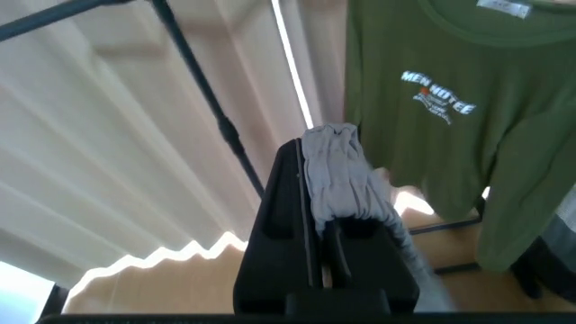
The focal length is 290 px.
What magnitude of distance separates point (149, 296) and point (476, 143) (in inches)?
57.65

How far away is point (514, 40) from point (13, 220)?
156.0 centimetres

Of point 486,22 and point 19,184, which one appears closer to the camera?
point 486,22

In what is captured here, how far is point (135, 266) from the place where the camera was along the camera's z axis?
150.5cm

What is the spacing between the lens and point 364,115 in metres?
0.762

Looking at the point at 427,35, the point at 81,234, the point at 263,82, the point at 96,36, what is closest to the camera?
the point at 427,35

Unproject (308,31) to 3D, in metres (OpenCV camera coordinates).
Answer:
(0.055, -0.282, 0.641)

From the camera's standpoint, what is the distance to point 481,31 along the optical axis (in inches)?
17.06

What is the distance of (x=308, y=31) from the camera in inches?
25.21

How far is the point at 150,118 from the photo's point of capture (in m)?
0.786

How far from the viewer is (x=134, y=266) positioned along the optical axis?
1.506 metres

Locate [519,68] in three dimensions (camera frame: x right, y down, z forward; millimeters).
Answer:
(339, -133, 417)

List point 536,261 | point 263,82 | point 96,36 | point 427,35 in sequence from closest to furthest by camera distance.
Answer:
point 427,35 → point 96,36 → point 263,82 → point 536,261

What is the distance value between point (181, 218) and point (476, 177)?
1.068 metres

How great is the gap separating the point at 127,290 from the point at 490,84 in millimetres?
1649

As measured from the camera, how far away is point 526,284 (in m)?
0.982

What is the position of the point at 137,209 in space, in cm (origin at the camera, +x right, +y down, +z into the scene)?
(-57.0, 18.6, 115.8)

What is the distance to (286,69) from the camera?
2.336ft

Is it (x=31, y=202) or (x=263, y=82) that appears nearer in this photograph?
(x=263, y=82)

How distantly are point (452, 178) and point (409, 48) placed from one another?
0.324 metres

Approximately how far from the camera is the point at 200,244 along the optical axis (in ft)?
4.695

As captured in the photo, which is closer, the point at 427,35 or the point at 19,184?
the point at 427,35

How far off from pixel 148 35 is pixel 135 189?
1.954 feet
